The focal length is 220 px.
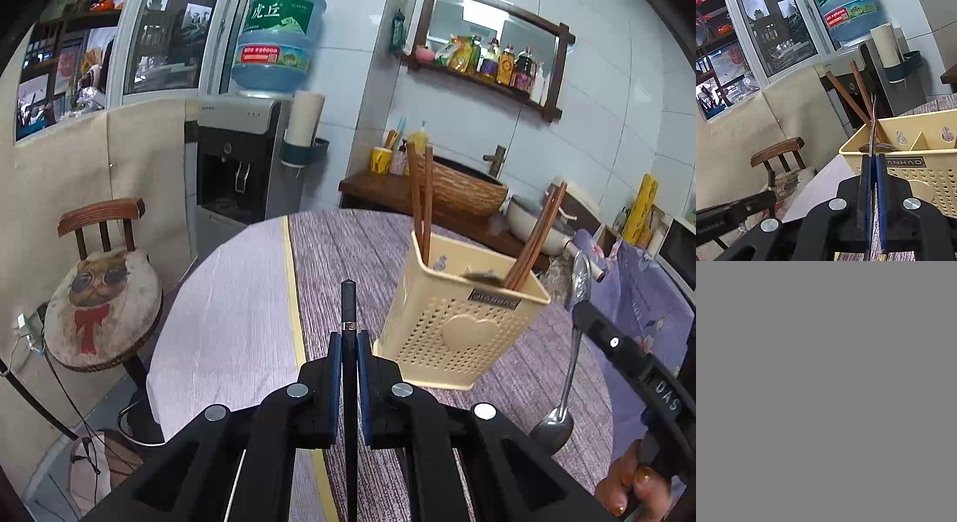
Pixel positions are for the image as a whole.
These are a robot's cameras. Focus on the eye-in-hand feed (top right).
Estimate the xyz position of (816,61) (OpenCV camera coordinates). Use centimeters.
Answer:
(-6.0, -35.7, 110.5)

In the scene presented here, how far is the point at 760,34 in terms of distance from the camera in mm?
1006

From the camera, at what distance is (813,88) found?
1.084 meters

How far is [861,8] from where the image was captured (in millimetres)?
813

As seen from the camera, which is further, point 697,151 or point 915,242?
point 697,151

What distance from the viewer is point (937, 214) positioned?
2.75 inches

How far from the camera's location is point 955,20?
0.836m

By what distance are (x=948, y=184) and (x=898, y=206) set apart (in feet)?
0.371

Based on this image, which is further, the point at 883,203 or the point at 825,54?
the point at 825,54

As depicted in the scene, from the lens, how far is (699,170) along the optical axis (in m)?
0.854

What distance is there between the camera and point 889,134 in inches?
10.40

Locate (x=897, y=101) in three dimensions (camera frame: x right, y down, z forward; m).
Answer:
(0.302, -0.122, 0.900)

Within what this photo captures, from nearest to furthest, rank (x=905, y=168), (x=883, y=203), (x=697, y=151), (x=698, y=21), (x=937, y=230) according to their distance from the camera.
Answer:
(x=937, y=230) → (x=883, y=203) → (x=905, y=168) → (x=697, y=151) → (x=698, y=21)

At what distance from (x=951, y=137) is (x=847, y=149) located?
4.57 inches

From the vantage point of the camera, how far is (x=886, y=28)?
0.728m

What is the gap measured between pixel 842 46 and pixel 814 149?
0.528 metres

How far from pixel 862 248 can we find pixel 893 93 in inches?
34.46
